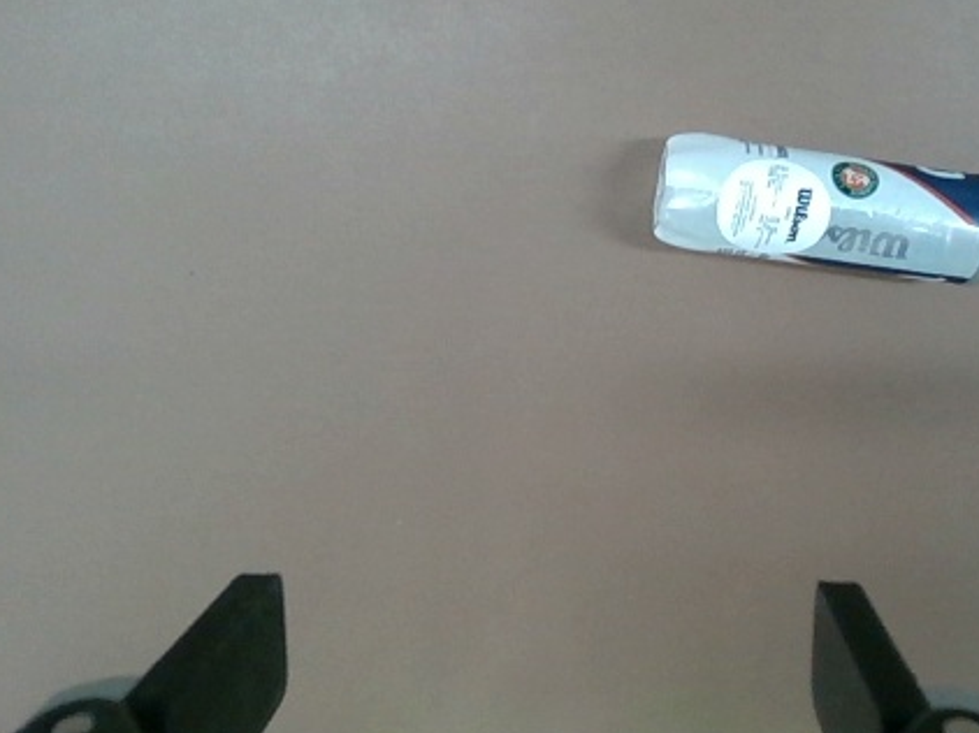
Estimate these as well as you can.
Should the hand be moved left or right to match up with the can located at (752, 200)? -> Right
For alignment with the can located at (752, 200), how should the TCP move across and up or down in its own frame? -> Right: 99 millimeters and up: 84 millimeters
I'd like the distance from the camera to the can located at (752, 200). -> 555 millimeters
